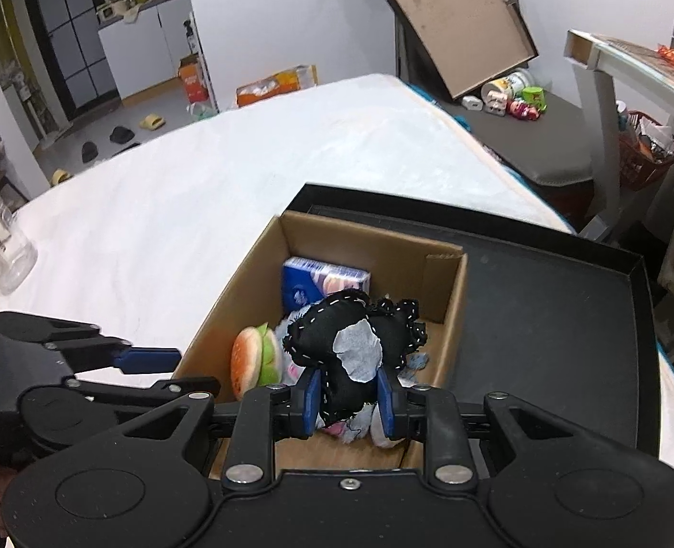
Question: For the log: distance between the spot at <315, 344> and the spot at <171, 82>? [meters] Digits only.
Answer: 2.845

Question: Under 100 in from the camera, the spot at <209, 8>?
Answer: Yes.

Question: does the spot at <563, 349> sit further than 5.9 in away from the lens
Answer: Yes.

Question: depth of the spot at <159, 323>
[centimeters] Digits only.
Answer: 35.5

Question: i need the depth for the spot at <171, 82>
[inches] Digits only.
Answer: 87.1

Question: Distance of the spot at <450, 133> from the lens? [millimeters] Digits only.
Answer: 527

